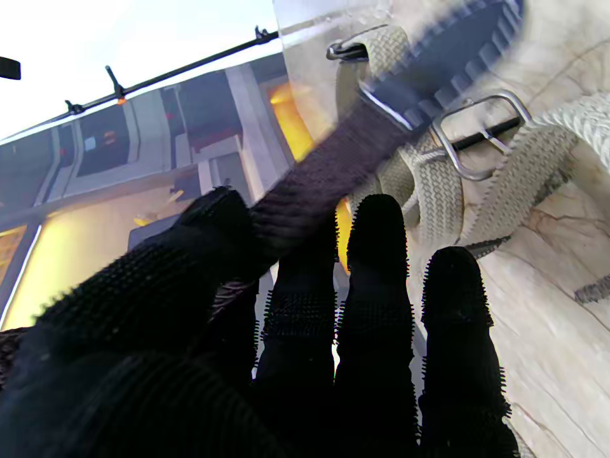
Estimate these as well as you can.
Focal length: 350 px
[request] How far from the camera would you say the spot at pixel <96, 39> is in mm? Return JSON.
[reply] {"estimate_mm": 890}
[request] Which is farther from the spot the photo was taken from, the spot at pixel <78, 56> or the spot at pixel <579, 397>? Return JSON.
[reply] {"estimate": "spot at pixel <78, 56>"}
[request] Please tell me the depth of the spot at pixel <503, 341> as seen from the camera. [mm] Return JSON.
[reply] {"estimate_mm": 279}
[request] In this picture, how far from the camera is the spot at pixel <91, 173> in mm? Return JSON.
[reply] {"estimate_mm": 824}
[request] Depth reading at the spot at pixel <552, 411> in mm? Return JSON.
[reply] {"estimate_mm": 245}
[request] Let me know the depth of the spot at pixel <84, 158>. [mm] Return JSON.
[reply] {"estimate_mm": 870}
